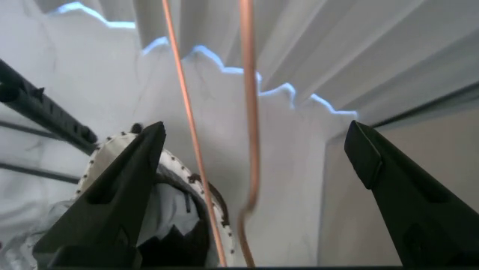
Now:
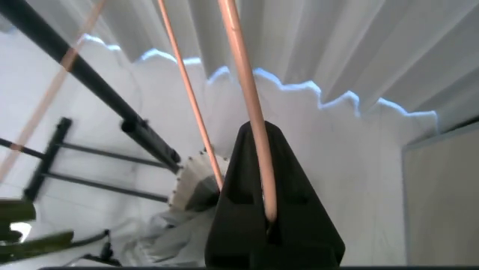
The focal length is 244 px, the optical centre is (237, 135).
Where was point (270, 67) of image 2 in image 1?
[213, 46]
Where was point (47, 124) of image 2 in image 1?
out of view
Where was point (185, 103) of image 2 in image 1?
[112, 72]
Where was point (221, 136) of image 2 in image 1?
[152, 117]
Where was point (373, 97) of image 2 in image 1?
[308, 92]
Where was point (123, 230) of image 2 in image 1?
[19, 217]
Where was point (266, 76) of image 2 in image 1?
[208, 55]
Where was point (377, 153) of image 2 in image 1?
[305, 145]
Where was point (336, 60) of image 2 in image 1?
[278, 50]
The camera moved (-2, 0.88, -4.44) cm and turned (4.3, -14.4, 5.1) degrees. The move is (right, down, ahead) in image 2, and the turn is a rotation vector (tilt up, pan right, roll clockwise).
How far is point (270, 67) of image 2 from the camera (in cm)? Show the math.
Same point in image 1: (213, 46)
Lens distortion: small
Without the rotation = (213, 46) rotated by (-4.3, 14.4, -5.1) degrees = (268, 66)
Disparity in x = 268 − 270 = -2 px, too small to triangulate
Depth by eye ≈ 117.1 cm
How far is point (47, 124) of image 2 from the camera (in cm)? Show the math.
Same point in image 1: out of view, so can't triangulate
Depth by eye ≈ 119.2 cm
